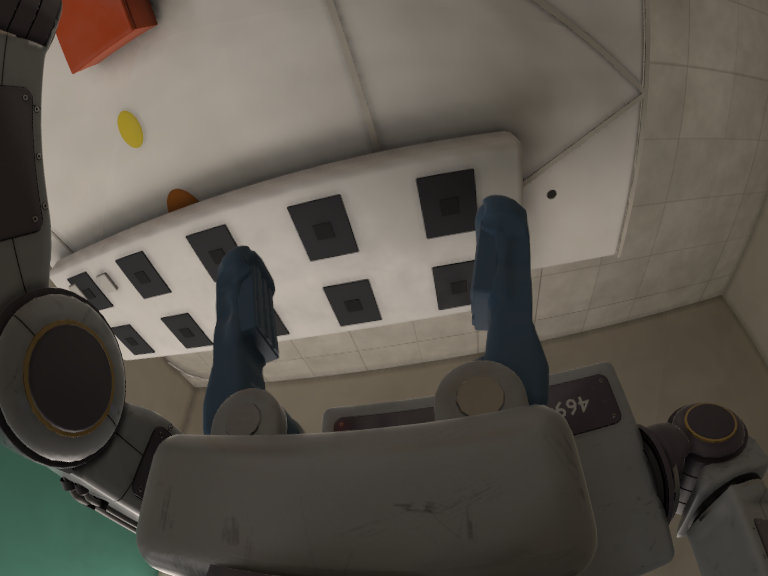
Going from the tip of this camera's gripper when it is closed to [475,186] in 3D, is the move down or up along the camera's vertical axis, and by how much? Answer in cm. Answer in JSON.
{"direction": "up", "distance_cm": 10.6}

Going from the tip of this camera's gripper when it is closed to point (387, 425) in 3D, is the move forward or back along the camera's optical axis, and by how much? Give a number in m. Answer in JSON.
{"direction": "forward", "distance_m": 0.189}

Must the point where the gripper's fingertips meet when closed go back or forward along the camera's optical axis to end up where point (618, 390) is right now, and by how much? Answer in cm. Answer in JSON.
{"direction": "forward", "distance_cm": 15.5}

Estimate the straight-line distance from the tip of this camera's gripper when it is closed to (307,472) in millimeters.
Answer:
87

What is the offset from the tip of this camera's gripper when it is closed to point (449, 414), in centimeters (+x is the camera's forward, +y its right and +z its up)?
(-5.9, 1.8, -3.8)

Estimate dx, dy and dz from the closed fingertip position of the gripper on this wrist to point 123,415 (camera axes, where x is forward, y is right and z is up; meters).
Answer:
(0.033, -0.139, -0.086)

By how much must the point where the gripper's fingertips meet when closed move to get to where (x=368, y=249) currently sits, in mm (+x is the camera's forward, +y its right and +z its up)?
(355, -15, 36)

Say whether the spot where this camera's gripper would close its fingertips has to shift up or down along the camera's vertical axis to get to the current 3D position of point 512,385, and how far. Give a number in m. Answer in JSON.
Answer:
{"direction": "down", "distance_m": 0.034}

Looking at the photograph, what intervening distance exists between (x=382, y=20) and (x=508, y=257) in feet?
1.194

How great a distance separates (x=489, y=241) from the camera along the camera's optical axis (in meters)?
0.097

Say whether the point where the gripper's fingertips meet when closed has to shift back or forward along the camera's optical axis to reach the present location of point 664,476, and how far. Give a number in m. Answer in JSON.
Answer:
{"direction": "forward", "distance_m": 0.077}

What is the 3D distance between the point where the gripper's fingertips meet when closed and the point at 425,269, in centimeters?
38.7

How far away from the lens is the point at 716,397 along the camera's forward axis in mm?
1309

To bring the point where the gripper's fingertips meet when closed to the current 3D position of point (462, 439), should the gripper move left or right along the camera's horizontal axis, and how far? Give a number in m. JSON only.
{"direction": "right", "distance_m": 0.016}

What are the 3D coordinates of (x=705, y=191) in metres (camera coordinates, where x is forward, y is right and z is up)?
(1.202, 1.548, 0.465)

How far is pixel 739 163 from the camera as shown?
107.1 cm

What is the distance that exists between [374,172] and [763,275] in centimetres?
243.4

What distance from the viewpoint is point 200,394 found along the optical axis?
2.148m

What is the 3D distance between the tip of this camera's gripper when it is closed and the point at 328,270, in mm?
385

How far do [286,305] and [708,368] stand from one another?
2.244m
